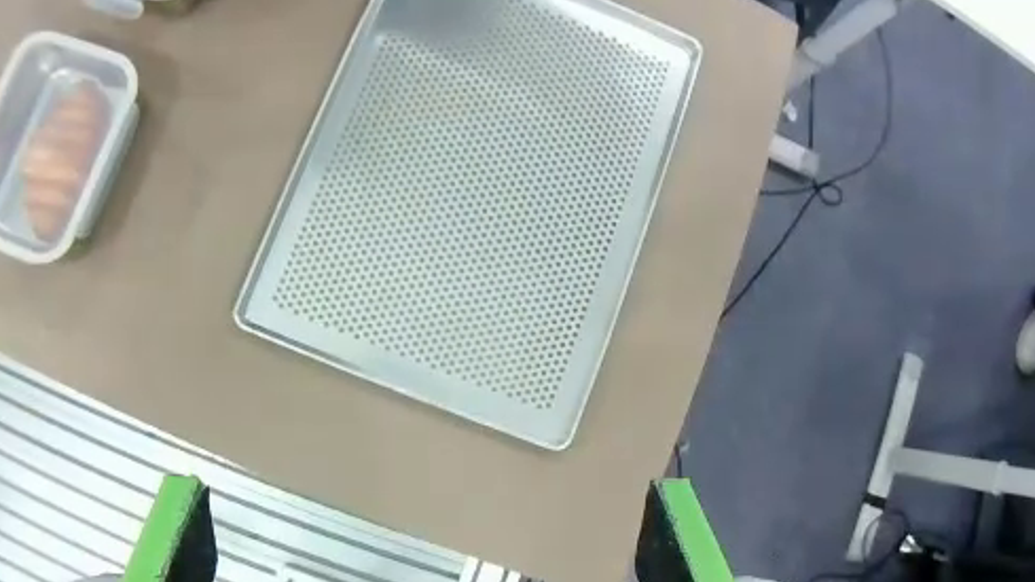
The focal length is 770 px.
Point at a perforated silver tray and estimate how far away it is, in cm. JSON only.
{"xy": [451, 246], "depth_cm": 66.0}
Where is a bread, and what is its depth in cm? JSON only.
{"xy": [60, 151], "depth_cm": 62.1}
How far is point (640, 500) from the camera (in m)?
0.646
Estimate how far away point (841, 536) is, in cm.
156.8
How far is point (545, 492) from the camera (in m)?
0.642
